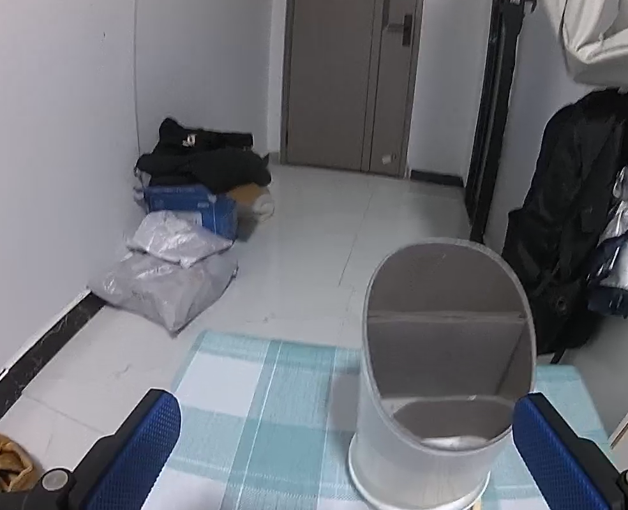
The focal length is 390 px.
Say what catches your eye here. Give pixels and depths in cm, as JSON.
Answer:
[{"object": "door", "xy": [354, 36], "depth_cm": 220.6}, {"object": "grey holder", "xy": [427, 413], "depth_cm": 20.7}, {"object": "floor", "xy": [286, 281], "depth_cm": 133.6}, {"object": "checked cloth", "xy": [242, 413], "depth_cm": 33.0}]

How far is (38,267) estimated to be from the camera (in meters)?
0.877

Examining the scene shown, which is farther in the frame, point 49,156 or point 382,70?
point 382,70

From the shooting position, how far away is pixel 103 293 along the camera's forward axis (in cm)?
109.9

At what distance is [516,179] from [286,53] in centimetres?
184.9

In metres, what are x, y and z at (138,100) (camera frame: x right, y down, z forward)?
(-0.614, -0.542, 1.198)

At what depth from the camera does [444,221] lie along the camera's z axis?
1.920 m

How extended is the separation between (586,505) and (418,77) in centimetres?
253.5

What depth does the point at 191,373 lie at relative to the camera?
1.212 feet

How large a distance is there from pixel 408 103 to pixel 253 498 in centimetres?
245.2

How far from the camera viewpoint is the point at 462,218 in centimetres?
197.4

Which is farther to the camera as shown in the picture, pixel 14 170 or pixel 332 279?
pixel 332 279

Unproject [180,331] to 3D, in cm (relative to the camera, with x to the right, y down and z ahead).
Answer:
(-38.6, 21.4, 107.5)

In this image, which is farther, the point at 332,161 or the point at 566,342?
the point at 332,161

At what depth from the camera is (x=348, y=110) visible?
2.440 m

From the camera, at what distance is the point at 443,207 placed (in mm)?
2089

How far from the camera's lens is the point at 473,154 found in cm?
230.9

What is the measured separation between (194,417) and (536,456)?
0.307 metres
